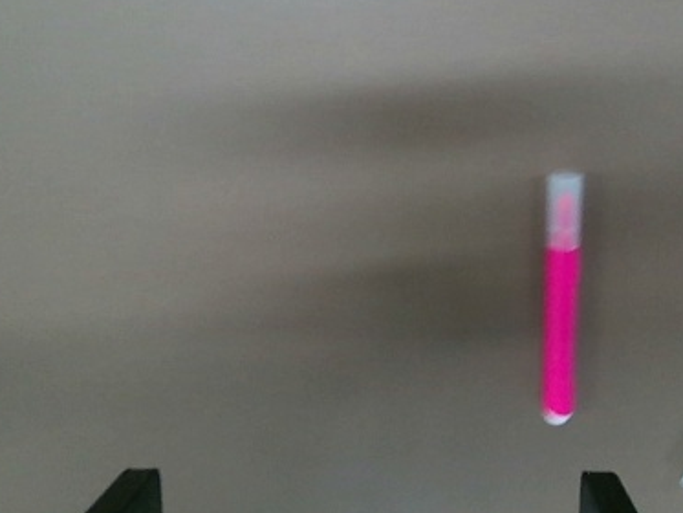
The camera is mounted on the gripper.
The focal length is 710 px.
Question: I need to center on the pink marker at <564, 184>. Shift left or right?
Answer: Right

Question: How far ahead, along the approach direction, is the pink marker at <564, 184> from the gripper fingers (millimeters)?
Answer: About 173 millimeters

